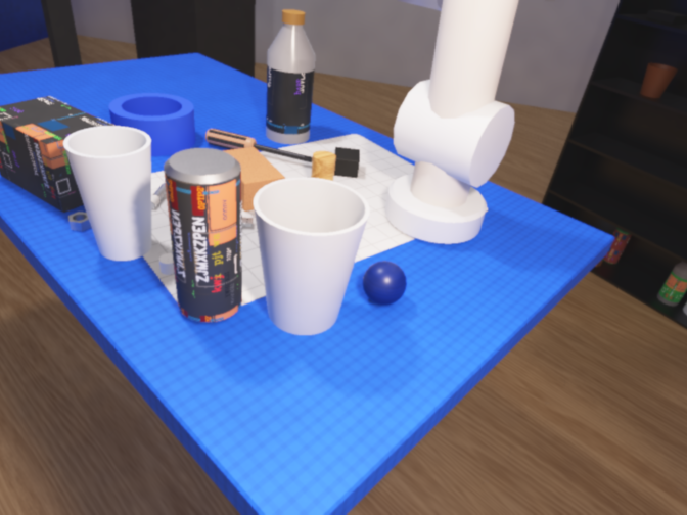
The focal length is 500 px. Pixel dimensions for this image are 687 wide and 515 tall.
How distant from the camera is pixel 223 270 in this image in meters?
0.381

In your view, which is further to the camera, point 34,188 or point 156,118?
point 156,118

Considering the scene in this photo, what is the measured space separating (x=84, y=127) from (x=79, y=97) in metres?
0.335

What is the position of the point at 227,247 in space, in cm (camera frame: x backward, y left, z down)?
(-37.2, 8.6, -0.7)

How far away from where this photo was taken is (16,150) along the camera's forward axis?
515 millimetres

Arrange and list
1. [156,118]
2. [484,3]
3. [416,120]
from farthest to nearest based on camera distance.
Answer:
[156,118], [416,120], [484,3]

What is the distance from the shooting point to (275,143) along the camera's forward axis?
0.727m

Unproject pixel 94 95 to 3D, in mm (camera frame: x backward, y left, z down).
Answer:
(-803, 400, -260)

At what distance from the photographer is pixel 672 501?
106.9cm

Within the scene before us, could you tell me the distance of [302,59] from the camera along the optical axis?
2.183 feet

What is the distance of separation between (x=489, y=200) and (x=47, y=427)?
1001 mm

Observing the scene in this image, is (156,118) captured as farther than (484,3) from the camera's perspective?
Yes

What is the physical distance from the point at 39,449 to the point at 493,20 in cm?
111.1

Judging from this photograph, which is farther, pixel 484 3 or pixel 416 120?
pixel 416 120

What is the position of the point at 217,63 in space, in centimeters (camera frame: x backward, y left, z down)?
(-102.4, 25.9, -39.7)

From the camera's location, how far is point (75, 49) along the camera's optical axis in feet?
6.967

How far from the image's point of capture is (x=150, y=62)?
0.980 meters

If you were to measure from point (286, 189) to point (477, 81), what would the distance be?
211 mm

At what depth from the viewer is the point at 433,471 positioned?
1.064 m

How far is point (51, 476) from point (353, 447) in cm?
90.2

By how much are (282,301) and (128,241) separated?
0.168m

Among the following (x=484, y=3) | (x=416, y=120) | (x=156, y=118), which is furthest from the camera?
(x=156, y=118)

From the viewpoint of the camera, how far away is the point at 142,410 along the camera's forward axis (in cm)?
110.8
